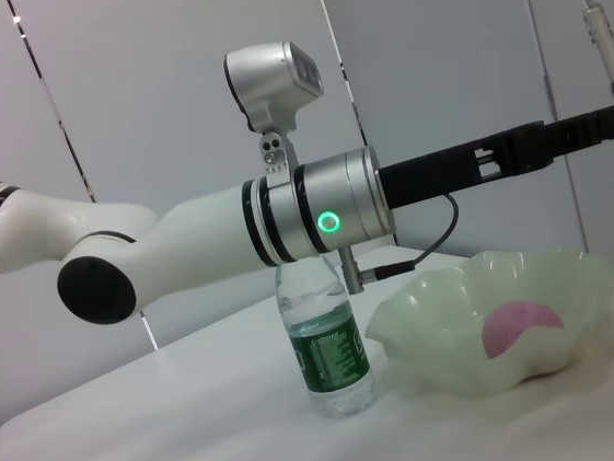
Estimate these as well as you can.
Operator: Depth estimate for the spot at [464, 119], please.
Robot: About 77.7 centimeters.
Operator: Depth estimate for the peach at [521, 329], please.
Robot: About 51.3 centimeters.
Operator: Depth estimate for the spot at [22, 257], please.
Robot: About 48.1 centimeters.
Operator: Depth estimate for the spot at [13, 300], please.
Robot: About 85.4 centimeters.
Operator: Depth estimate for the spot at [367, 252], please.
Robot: About 103.7 centimeters.
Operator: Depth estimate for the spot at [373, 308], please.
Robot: About 79.5 centimeters.
